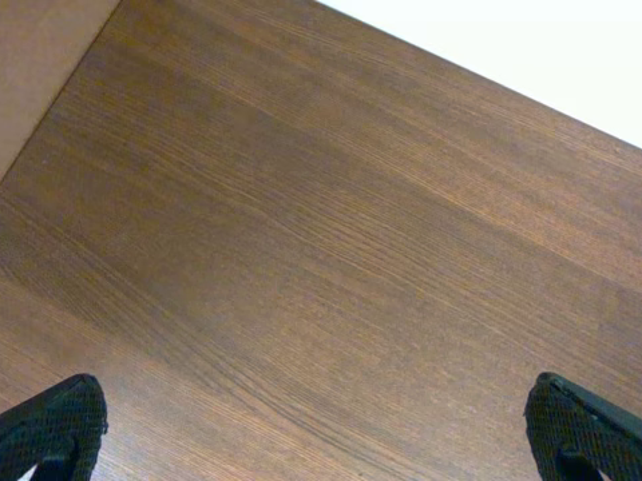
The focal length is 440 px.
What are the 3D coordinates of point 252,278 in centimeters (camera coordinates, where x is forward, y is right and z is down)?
(43.8, -6.9, 3.8)

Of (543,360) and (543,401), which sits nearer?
(543,401)

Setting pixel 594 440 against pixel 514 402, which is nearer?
pixel 594 440

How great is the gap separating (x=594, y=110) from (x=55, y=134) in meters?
0.585

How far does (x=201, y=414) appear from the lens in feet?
1.359

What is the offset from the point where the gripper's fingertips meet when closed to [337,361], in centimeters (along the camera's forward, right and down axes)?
(32.8, 1.7, 8.4)

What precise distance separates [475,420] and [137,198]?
1.330 feet

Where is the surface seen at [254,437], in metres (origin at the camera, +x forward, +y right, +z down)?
(0.411, -0.063, 0.188)

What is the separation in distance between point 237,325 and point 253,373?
49 millimetres

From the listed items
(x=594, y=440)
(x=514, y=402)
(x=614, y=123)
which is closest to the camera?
(x=594, y=440)

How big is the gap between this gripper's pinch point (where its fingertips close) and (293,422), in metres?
0.348

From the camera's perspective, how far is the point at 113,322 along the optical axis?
430 millimetres

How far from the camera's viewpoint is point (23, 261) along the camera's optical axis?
0.441m

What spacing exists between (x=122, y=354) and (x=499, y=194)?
1.365 ft

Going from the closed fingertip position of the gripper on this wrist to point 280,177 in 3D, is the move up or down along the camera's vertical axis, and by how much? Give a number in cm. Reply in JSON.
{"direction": "up", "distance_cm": 10.1}

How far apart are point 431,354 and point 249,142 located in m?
0.288

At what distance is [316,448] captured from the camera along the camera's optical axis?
0.409 m

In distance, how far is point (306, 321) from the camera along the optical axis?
43.0 cm

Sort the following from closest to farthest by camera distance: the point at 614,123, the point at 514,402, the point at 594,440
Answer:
the point at 594,440, the point at 514,402, the point at 614,123

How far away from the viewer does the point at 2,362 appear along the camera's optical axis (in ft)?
1.388

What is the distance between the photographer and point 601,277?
43.9cm

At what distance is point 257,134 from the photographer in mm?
466

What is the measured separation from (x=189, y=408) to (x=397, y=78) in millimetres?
406

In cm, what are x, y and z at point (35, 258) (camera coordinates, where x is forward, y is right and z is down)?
(44.1, -29.3, 1.9)

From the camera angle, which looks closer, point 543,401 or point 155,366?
point 543,401

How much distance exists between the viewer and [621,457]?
0.220 feet

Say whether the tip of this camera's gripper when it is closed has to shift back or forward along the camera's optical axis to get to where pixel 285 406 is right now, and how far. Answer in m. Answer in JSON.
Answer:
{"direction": "forward", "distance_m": 0.321}
